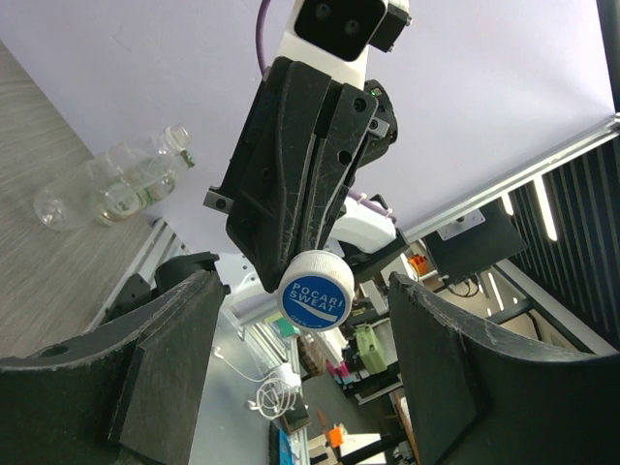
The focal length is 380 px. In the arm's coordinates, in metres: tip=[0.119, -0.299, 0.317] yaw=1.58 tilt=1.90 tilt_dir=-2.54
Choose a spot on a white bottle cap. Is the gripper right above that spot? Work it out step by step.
White bottle cap: at (317, 285)
Spot straight below the gripper: (302, 281)
Gap right in the image ≈ 0.003 m
Gap up in the image ≈ -0.005 m
Image right, in the arm's axes = (cos(yaw), sin(yaw)) = (cos(1.58), sin(1.58)) = (-0.009, 1.000)
Image up, in the arm's axes = (-sin(yaw), cos(yaw)) = (-1.000, -0.009)
Move = gap right · image right + gap up · image up = 0.003 · (-0.009, 1.000) + (-0.005) · (-1.000, -0.009) = (0.005, 0.003) m
New position = tip + move = (0.119, -0.299) + (0.005, 0.003) = (0.124, -0.296) m
Length of the move = √(0.005² + 0.003²) = 0.006 m
Lined up (within 0.02 m)? 0.006 < 0.02, so yes
